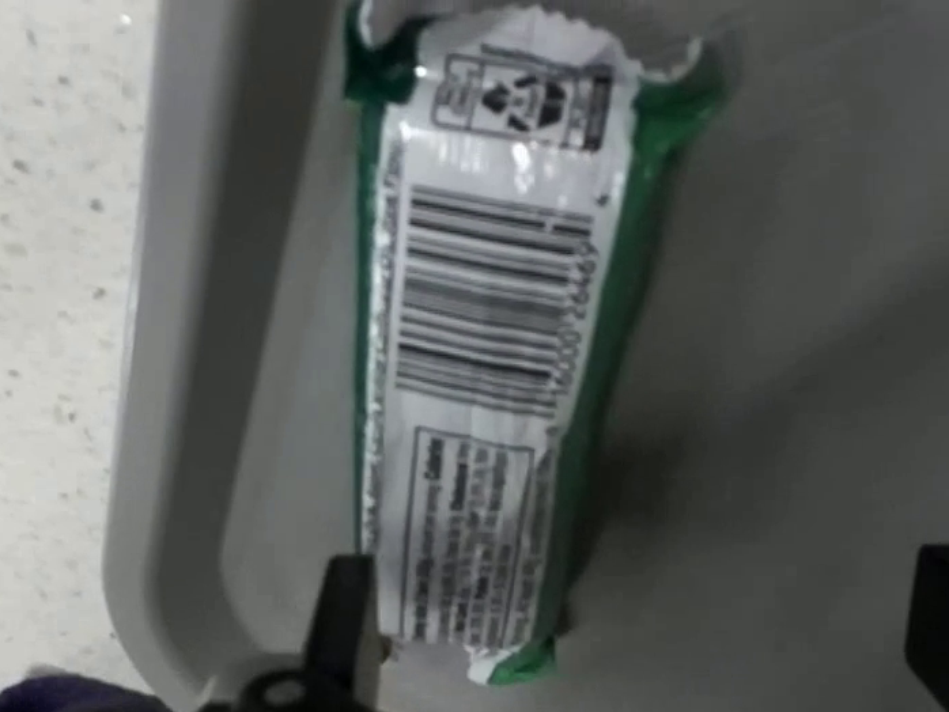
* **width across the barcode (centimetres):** 2.6
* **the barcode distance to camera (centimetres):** 13.6
